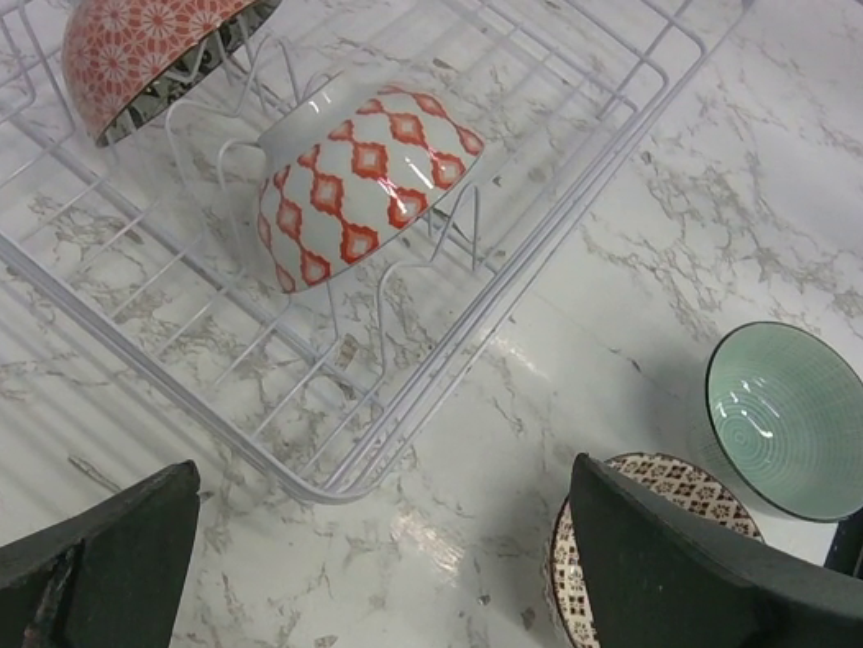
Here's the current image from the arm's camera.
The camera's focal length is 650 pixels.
If the bowl at <786, 425> were dragged vertically to the bottom of the photo, would the bottom-left quarter contain it?
=> no
Moving the bowl at <786, 425> the greatest distance sideways to touch a side border, which border, left or right, would it touch?
=> left
